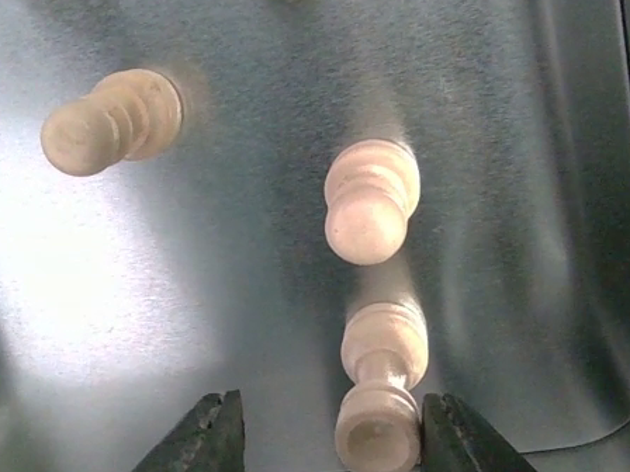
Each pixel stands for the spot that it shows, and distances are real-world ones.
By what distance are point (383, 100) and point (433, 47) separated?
13 mm

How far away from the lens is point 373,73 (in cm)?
10.6

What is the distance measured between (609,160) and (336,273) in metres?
0.054

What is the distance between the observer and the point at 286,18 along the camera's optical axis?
106 mm

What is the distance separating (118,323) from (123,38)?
6.0cm

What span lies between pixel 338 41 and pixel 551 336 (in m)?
0.070

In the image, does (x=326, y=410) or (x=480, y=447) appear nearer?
(x=480, y=447)

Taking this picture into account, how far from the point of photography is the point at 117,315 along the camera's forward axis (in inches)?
5.21

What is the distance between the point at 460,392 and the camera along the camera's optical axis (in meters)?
0.127

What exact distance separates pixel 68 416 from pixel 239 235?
0.064 m

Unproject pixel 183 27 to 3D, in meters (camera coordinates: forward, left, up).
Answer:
(0.109, 0.024, 0.038)

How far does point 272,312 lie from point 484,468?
0.066 metres

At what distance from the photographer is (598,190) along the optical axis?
0.352 feet

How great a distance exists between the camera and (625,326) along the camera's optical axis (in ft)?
0.379

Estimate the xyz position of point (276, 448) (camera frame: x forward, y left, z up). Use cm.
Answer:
(14.0, 0.9, -4.8)

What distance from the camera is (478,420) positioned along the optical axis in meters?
0.079

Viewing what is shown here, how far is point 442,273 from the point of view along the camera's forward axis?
117mm

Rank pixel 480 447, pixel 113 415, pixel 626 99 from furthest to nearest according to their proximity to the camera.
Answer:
pixel 113 415, pixel 626 99, pixel 480 447

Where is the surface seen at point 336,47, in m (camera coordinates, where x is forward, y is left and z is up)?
(0.106, -0.004, 0.033)

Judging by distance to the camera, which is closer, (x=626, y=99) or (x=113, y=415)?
(x=626, y=99)

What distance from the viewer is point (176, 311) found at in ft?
0.426

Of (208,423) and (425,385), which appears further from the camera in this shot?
(425,385)

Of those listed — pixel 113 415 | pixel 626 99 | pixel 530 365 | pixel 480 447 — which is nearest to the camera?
pixel 480 447
